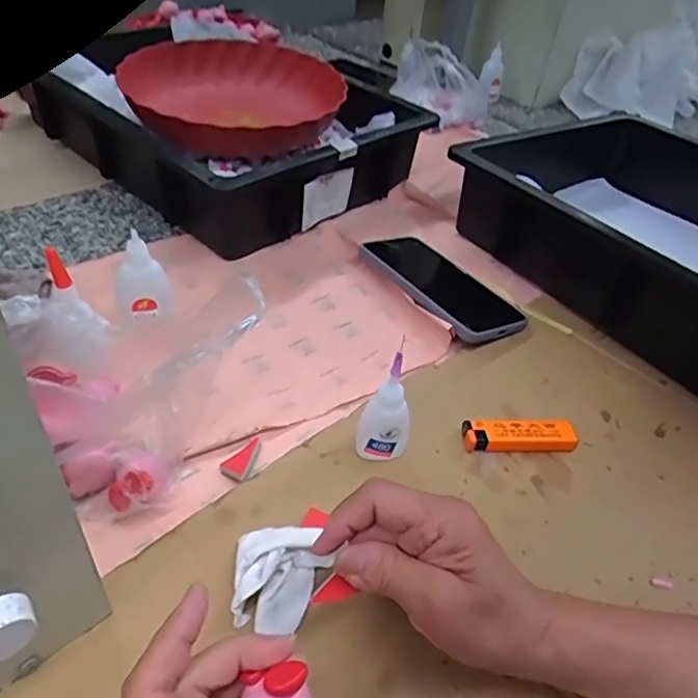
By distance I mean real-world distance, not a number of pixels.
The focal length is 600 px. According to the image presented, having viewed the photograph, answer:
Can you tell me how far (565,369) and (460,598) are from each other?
11.19 inches

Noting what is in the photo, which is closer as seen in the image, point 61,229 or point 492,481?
point 492,481

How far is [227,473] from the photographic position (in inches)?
15.66

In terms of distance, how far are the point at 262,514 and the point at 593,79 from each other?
982 millimetres

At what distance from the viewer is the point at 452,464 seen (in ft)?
1.379

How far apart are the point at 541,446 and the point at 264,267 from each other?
0.303 metres

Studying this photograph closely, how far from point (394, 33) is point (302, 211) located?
2.134 feet

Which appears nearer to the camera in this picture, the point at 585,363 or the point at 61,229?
the point at 585,363

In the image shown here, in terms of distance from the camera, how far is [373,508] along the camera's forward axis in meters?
0.285

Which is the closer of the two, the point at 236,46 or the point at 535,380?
the point at 535,380

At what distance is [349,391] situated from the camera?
466 mm

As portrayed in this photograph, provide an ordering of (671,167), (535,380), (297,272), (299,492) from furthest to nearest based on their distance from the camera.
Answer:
(671,167)
(297,272)
(535,380)
(299,492)

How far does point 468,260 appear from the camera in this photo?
24.33 inches

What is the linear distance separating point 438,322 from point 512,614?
0.282 metres

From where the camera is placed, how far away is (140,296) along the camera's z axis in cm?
48.0

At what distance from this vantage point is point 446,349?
512 millimetres

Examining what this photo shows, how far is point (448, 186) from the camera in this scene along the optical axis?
2.435 ft

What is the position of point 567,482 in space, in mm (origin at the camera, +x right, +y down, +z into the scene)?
(152, 93, 417)

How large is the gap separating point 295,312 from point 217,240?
0.119 meters

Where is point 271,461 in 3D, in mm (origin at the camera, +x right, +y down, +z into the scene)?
(-53, 77, 409)

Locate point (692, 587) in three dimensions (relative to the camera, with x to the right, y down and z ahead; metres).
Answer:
(0.208, 0.144, 0.363)

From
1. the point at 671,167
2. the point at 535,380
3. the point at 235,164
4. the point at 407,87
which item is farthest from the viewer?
the point at 407,87

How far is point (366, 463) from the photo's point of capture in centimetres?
41.1
